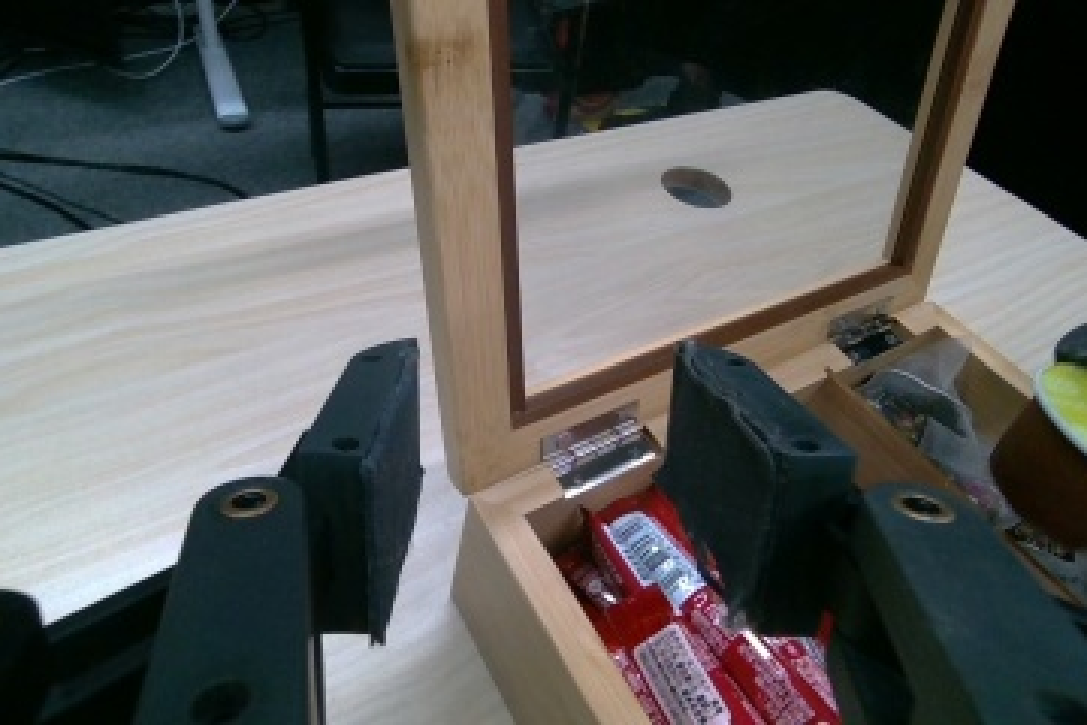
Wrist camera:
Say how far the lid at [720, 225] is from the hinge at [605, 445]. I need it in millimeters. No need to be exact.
81 mm

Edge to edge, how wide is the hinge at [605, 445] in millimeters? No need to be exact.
18 mm

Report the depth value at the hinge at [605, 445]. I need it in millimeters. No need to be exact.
211 mm

